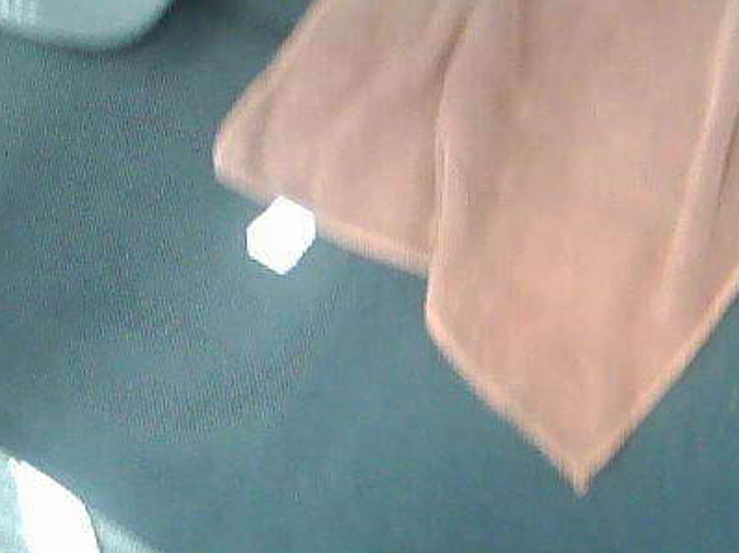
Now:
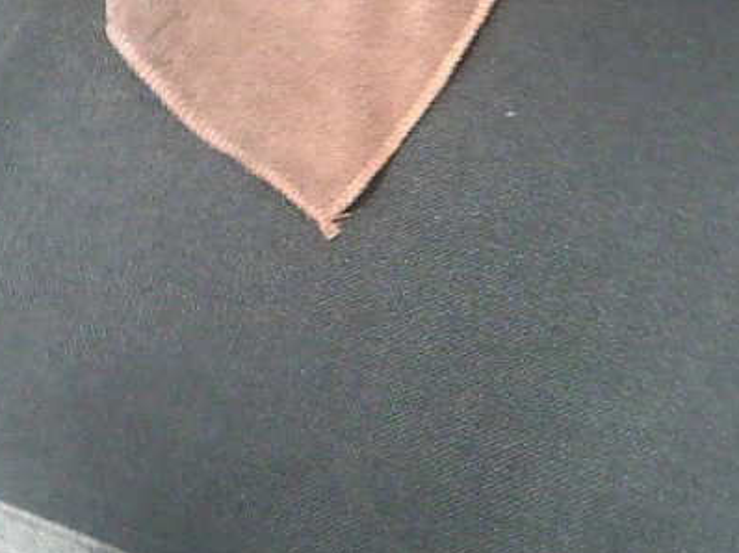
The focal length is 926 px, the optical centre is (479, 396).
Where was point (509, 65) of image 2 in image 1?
[736, 356]
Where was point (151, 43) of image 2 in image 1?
[456, 319]
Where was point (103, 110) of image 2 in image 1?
[416, 365]
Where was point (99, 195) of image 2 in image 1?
[409, 433]
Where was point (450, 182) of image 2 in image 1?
[679, 450]
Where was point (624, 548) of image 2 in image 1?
out of view
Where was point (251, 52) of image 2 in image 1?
[531, 331]
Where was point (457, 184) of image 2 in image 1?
[685, 452]
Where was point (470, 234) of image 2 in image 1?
[693, 496]
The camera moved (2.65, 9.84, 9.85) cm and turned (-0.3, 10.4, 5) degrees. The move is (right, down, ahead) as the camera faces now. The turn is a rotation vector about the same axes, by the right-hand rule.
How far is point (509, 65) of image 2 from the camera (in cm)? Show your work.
In image 1: (736, 356)
Lens distortion: small
With the camera's turn undone = (736, 356) rotated by (0.3, -10.4, -5) degrees = (558, 338)
Parallax in y = 338 - 65 = 273 px
Pixels from centre = 338 - 396 = -58 px
Depth = (focal length * move down - pixels from centre * move ahead) / parallax = (926 * 9.84 - (-58) * 9.85) / 273 = (9111.84 - (-571.3)) / 273 = 9683.14 / 273 = 35.5 cm
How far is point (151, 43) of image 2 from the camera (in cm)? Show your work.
In image 1: (456, 319)
Lens distortion: small
With the camera's turn undone = (456, 319) rotated by (0.3, -10.4, -5) degrees = (278, 322)
Parallax in y = 322 - 43 = 279 px
Pixels from centre = 322 - 396 = -74 px
Depth = (focal length * move down - pixels from centre * move ahead) / parallax = (926 * 9.84 - (-74) * 9.85) / 279 = (9111.84 - (-728.9)) / 279 = 9840.74 / 279 = 35.3 cm
